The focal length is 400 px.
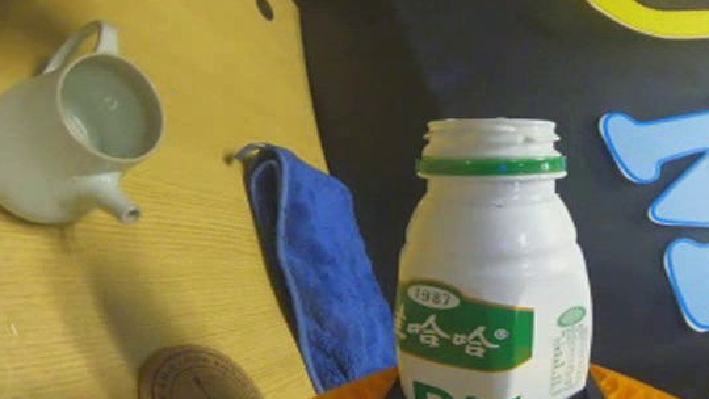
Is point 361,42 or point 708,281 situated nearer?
point 708,281

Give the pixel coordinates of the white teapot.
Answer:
[64, 145]

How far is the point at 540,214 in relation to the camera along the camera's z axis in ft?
0.302

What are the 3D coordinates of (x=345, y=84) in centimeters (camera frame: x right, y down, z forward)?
(-2.2, -19.2, 56.8)

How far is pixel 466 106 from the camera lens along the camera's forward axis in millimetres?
488

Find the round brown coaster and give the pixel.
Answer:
(200, 390)

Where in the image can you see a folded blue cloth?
(314,263)

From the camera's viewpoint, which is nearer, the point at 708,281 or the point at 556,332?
the point at 556,332

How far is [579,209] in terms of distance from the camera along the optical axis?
41.5 centimetres

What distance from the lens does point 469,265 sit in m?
0.092

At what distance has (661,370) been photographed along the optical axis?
345 mm

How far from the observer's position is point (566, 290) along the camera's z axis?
0.090m

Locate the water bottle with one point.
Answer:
[491,315]

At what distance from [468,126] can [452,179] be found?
1.6cm

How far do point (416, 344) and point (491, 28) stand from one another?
52.9 cm

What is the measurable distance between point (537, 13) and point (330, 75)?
0.320 metres

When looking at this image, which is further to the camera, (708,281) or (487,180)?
(708,281)

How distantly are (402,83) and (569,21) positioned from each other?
258 millimetres

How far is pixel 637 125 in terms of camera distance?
395 millimetres

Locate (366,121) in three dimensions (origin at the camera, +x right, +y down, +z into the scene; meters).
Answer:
(0.013, -0.122, 0.543)

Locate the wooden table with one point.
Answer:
[19,315]

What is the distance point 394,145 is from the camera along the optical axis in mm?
520
